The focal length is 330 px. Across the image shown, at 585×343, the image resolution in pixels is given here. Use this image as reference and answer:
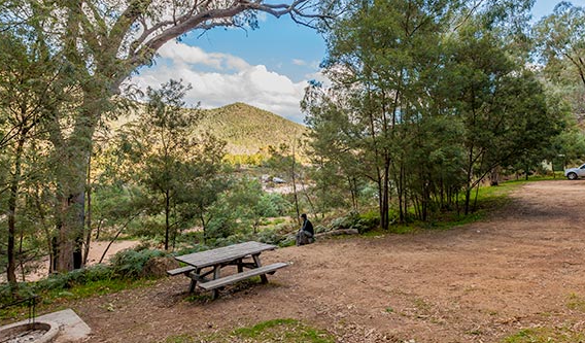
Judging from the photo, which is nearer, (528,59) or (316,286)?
(316,286)

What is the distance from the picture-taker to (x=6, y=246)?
6015mm

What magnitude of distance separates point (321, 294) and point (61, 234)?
557 centimetres

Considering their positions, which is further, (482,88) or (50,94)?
(482,88)

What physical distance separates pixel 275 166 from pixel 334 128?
618 centimetres

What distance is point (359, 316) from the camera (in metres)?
3.84

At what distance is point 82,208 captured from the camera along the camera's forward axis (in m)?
7.83

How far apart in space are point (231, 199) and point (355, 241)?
4.35 m

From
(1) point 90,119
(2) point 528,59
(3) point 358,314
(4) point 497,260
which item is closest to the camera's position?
(3) point 358,314

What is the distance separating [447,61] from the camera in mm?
8378

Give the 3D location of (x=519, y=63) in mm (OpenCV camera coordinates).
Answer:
(7432, -3528, 9889)

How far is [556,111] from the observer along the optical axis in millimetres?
13088

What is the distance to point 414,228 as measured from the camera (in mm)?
9418

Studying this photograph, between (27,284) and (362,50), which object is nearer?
(27,284)

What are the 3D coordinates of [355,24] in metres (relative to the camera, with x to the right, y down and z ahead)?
(1.68, -3.86, 8.15)

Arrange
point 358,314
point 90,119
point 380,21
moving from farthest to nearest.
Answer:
point 380,21, point 90,119, point 358,314

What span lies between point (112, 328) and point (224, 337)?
166 cm

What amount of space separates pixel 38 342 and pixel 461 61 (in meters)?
10.9

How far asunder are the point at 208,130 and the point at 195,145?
0.72m

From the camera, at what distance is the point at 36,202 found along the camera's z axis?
5.53m

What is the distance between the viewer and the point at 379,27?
7684 mm

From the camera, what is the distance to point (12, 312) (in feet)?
16.7

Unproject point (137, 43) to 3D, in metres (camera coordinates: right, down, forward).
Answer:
(-3.25, -2.73, 6.98)
